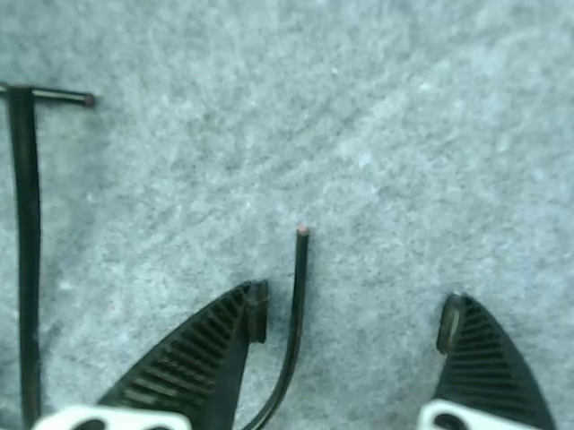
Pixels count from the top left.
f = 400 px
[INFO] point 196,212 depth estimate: 109 millimeters
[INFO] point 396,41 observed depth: 92 millimeters
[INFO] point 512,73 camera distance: 92 millimeters
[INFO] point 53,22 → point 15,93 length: 19 millimeters
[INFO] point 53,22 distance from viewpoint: 97 millimeters
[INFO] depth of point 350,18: 92 millimeters
